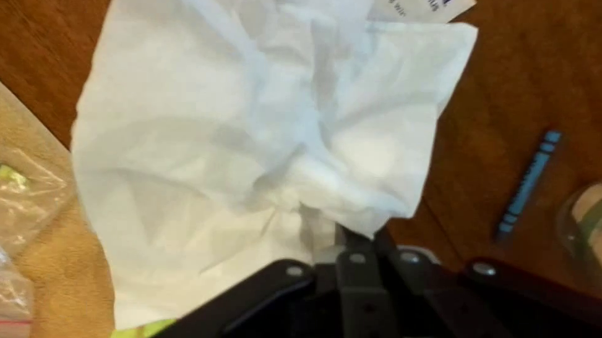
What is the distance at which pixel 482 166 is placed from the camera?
302mm

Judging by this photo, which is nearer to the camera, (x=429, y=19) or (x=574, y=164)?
(x=429, y=19)

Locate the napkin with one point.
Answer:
[226, 115]

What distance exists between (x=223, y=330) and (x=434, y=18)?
0.759 feet

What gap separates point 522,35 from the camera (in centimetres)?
27.7

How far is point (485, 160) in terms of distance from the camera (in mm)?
300

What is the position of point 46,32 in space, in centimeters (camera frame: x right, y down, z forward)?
(-14.6, -7.8, 25.5)

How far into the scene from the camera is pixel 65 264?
0.992ft

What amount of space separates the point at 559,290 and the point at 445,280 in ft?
0.09

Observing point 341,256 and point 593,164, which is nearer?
point 341,256

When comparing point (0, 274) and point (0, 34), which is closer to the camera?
point (0, 34)

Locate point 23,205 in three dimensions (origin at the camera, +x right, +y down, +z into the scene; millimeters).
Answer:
(-179, 24, 285)

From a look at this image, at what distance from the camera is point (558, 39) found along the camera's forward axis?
27.9 cm

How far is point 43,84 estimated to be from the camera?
263mm

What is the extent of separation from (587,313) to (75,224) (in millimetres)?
287

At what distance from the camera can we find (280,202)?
0.15 m

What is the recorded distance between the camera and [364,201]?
0.462 feet

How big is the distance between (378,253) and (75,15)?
0.22 meters
